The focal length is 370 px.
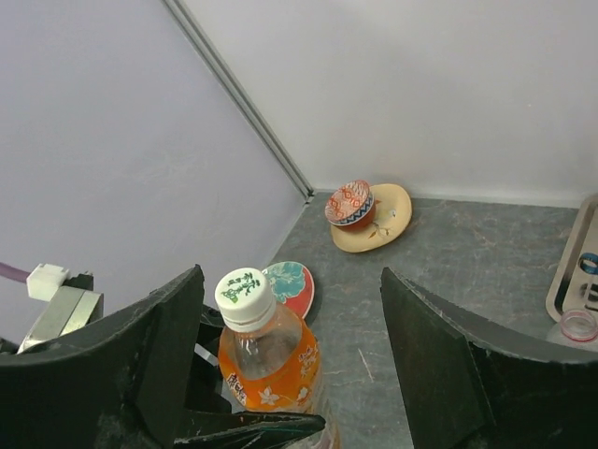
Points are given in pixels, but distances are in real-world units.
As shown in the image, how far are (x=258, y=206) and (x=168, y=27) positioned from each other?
1.532 ft

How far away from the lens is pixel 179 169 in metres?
0.833

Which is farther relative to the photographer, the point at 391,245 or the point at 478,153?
the point at 391,245

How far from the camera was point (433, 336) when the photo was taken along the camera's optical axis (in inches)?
3.69

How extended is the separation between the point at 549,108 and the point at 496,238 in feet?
0.768

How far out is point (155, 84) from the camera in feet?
2.539

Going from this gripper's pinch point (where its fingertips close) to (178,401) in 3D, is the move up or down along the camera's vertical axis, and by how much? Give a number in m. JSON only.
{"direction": "down", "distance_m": 0.036}

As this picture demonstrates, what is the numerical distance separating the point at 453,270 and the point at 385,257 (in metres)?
0.145

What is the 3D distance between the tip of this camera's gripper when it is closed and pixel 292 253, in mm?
788

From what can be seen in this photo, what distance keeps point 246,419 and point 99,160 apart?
25.79 inches

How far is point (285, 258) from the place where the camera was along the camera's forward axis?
3.071ft

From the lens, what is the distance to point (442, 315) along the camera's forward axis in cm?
9.4

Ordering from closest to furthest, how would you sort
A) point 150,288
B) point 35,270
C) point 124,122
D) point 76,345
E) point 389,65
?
point 76,345, point 35,270, point 389,65, point 124,122, point 150,288

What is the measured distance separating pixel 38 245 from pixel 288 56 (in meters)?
0.598

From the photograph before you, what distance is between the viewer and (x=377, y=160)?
0.851 m

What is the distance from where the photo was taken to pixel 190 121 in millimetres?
837

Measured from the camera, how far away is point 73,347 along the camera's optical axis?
0.243 feet

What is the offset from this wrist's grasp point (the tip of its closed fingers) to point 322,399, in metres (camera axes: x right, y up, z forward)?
(0.020, -0.100, 0.104)

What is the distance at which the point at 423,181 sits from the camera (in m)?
0.827

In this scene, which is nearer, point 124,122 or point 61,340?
point 61,340

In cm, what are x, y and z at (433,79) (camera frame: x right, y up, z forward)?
(23.0, 24.8, 61.6)

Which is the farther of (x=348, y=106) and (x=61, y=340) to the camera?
(x=348, y=106)

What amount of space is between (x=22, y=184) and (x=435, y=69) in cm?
73.4

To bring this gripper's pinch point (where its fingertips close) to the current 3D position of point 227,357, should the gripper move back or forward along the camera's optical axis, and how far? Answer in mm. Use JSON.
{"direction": "forward", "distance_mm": 76}

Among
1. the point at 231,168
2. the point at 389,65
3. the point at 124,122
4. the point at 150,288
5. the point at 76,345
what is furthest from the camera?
the point at 231,168

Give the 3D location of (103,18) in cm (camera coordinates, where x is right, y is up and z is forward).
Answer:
(-37.2, 39.6, 69.2)

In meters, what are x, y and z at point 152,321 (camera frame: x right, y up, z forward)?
(-0.038, -0.025, 0.095)
